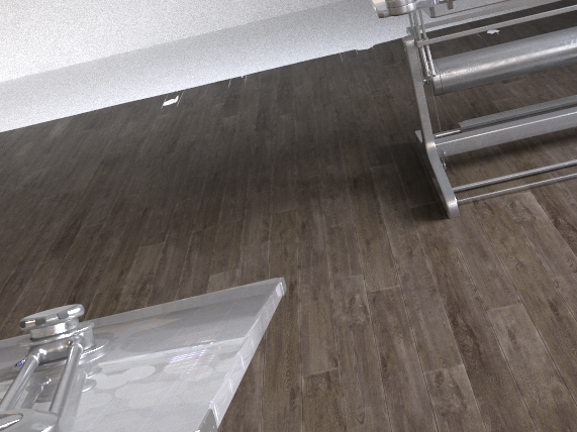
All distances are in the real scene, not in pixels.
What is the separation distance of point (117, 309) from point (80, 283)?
366mm

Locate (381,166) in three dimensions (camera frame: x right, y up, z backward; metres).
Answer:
(0.40, 0.22, -3.86)

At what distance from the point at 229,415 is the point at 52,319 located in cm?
121

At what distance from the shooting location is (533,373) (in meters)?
2.24

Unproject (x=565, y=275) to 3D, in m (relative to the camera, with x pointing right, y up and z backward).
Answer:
(0.83, -0.18, -2.64)

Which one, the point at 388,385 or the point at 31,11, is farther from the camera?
the point at 31,11

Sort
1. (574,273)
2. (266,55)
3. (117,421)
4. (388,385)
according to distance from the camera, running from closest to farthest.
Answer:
(117,421) → (388,385) → (574,273) → (266,55)

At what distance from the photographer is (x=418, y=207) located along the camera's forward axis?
336 cm

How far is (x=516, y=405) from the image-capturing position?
84.3 inches

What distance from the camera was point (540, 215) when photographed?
3.04 metres

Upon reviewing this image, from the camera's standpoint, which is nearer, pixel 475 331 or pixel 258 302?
pixel 258 302

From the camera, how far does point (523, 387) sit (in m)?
2.20

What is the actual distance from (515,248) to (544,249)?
0.09 meters

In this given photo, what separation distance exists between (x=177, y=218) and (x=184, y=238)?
0.82ft

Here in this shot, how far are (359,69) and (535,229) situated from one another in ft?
9.04

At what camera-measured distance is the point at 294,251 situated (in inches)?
129

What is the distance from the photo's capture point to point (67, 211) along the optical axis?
14.2ft

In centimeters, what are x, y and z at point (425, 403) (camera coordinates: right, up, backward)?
(34, -47, -224)

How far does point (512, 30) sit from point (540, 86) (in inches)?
49.7

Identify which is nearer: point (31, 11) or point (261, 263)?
point (261, 263)

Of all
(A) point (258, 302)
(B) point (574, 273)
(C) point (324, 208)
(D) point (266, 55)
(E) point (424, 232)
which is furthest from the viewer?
(D) point (266, 55)

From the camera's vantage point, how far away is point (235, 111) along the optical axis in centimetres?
529

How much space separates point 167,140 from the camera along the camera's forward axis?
5050 mm
